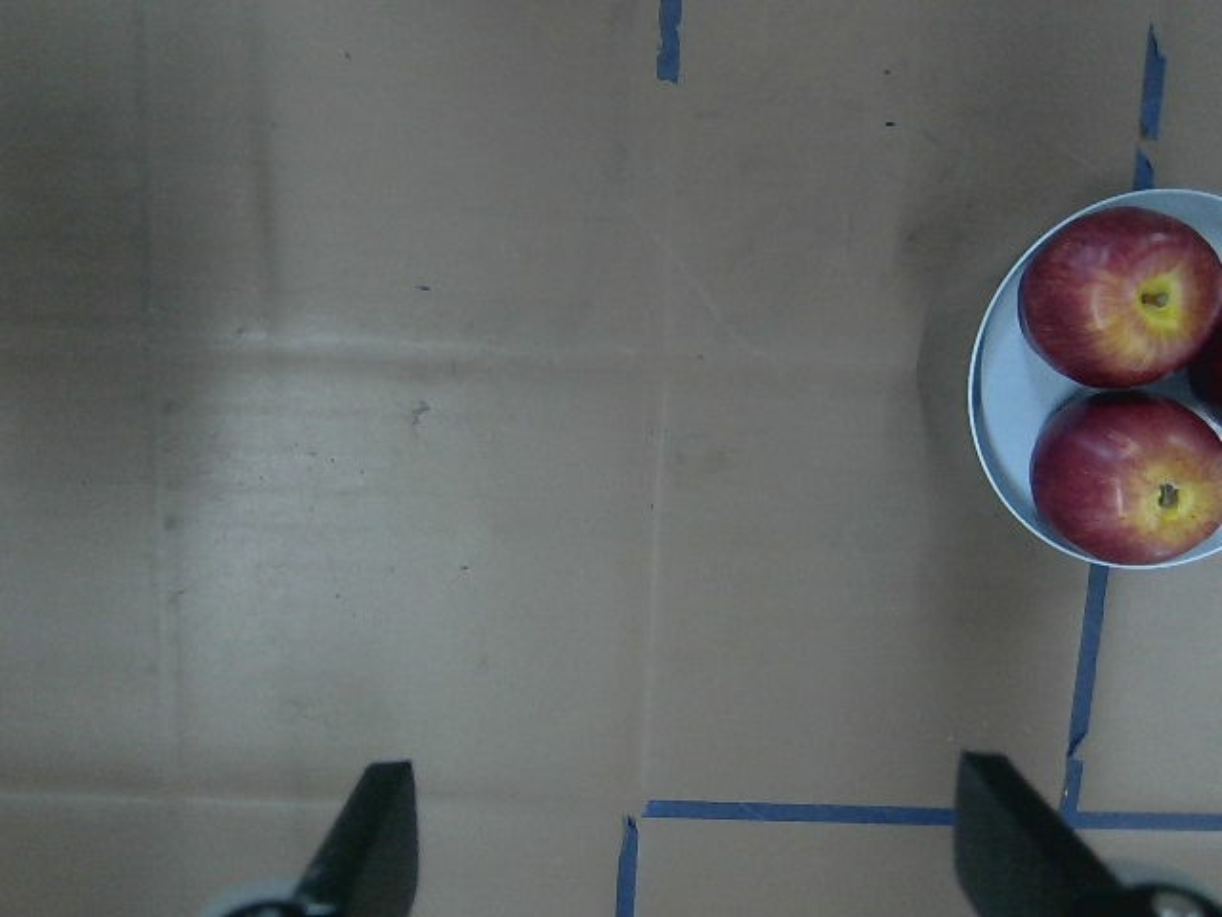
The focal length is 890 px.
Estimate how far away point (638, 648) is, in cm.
45.7
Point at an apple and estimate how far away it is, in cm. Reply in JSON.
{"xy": [1121, 291], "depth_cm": 36.7}
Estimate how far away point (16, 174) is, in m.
0.42
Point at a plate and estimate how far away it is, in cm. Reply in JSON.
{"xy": [1016, 390], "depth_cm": 43.5}
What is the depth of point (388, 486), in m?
0.44
